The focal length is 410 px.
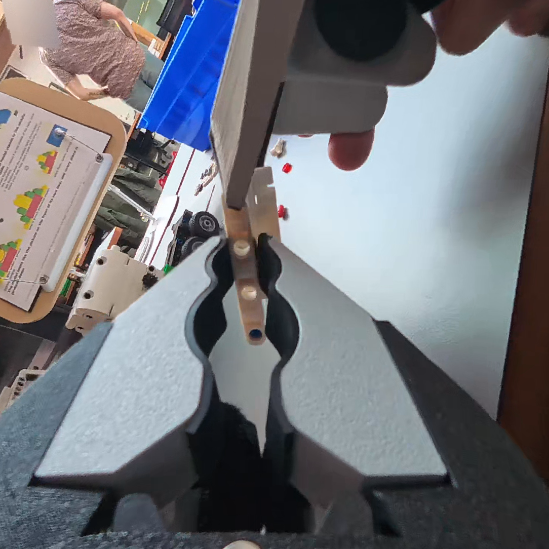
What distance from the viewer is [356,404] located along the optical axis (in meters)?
0.076

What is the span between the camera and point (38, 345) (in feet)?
1.690

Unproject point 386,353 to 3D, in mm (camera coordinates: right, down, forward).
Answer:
(23, 17, 88)

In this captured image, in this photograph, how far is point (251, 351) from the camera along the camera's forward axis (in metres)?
0.256

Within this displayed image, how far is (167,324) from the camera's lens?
93mm

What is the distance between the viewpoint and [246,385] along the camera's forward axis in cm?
24.5

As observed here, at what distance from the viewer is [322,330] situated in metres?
0.094

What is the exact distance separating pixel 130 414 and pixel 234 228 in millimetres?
70

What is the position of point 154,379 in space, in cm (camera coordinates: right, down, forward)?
(-2.4, 2.1, 7.9)

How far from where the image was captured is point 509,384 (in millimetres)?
123

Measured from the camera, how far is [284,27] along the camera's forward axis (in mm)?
106

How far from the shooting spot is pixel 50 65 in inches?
90.13

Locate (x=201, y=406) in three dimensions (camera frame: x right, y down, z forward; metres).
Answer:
(-0.014, 0.024, 0.073)
